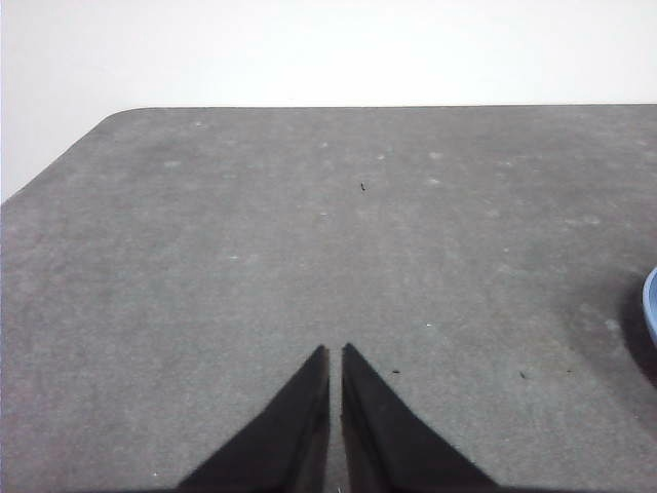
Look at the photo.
In this image, the point at <492, 63> is behind the bare grey table seen at <307, 237> by roughly 292 millimetres.
Between the point at <61, 124> and the point at <306, 256>, the lens is nearest to the point at <306, 256>.
The scene depth at the point at <330, 15> is 644 millimetres.
Judging by eye, the point at <620, 296> is 332 millimetres from the camera.
distance from the bare grey table seen at <307, 237> to the point at <61, 124> is roughly 518 millimetres
Looking through the camera, the point at <17, 227> is about 411 millimetres away.
